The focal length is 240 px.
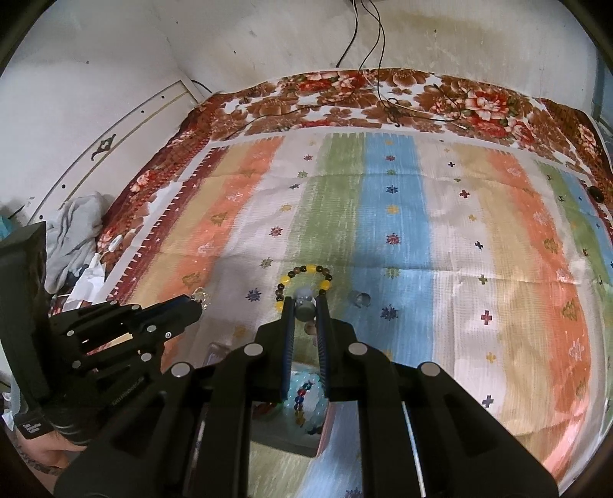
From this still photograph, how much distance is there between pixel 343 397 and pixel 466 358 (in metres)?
0.249

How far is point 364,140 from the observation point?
0.528 metres

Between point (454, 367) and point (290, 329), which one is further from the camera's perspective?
point (454, 367)

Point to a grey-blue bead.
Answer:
[304, 297]

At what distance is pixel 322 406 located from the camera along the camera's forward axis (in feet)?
0.729

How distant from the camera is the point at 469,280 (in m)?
0.272

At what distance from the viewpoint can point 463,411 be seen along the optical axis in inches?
1.69

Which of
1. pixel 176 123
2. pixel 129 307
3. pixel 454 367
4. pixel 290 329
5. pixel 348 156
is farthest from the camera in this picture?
pixel 176 123

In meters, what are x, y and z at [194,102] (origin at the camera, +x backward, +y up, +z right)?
(-0.964, 0.768, -0.594)

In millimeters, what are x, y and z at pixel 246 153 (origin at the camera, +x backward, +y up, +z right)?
(-601, 263, -167)

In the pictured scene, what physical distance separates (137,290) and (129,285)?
0.038m

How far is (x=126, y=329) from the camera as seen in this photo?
13.0 cm

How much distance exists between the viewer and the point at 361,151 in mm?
500

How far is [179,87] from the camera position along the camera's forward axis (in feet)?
2.866

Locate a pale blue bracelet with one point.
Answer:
[308, 398]

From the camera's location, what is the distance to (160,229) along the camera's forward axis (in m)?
0.486

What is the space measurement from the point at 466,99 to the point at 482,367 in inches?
32.03

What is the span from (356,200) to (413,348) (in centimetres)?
26.5

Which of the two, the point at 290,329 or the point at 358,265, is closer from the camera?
the point at 290,329
